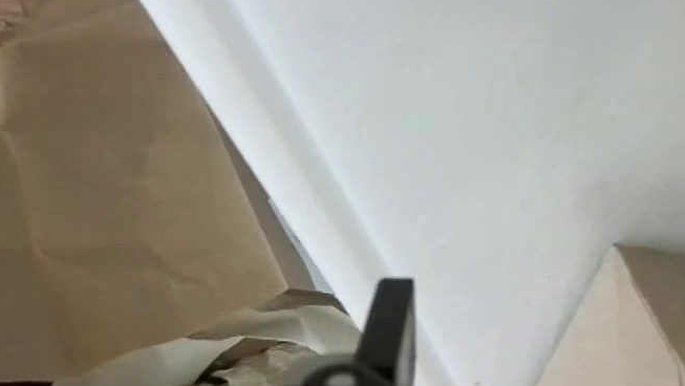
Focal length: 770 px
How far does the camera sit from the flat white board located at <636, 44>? Close to 0.221m.
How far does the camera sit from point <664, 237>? Close to 0.259m.
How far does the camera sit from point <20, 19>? Close to 0.578m.
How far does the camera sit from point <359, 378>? Close to 0.116m.
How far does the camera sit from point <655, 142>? Close to 0.238m.
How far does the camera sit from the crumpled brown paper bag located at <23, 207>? Close to 0.443m.
